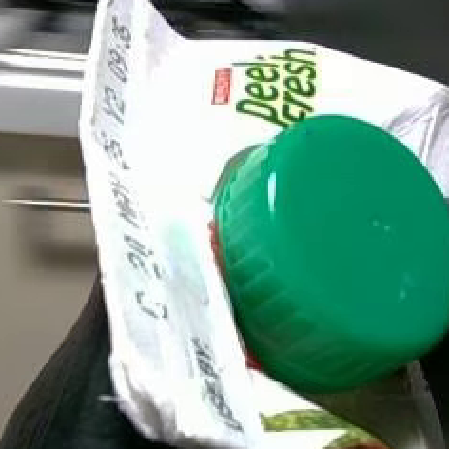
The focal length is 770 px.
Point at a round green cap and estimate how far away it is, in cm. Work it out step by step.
Pixel: (339, 242)
Edges: (288, 130), (385, 372)
Span in pixels = √((385 - 288)² + (372 - 130)²) = 261 px
Physical span ≈ 2.6 cm
Distance = focal length × physical span / span in pixels = 770 × 2.6 / 261 = 7.7 cm
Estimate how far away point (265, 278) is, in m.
0.07
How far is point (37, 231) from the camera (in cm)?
57.8
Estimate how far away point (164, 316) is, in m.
0.07
